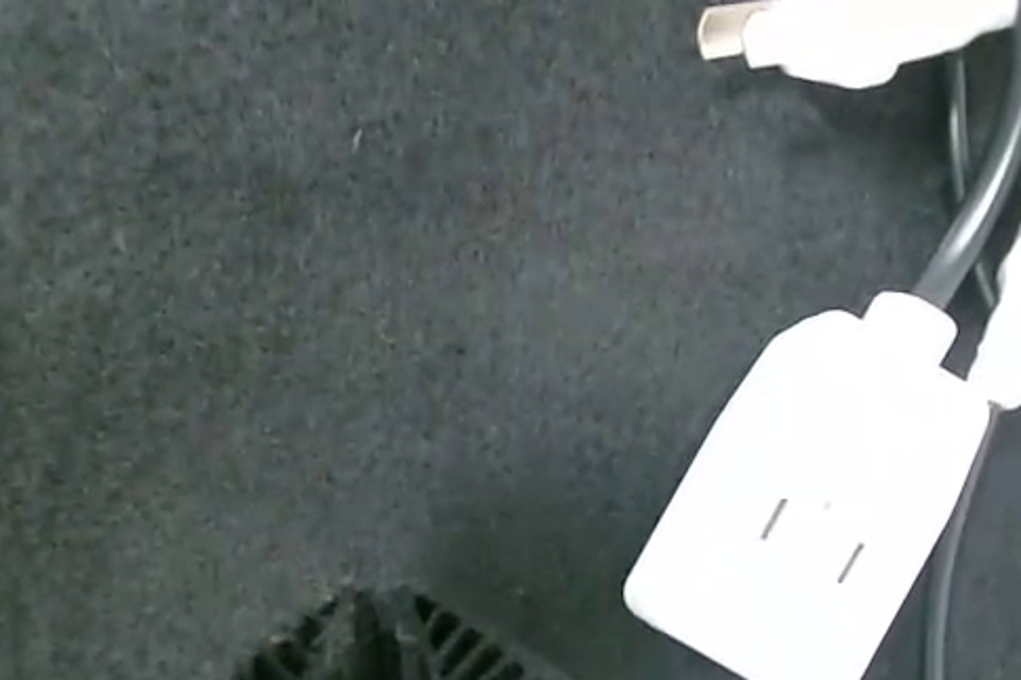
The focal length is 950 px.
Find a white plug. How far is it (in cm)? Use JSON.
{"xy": [851, 41], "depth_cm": 12.7}
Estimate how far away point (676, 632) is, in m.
0.132
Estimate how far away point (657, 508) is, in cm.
14.5
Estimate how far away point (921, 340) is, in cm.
13.0
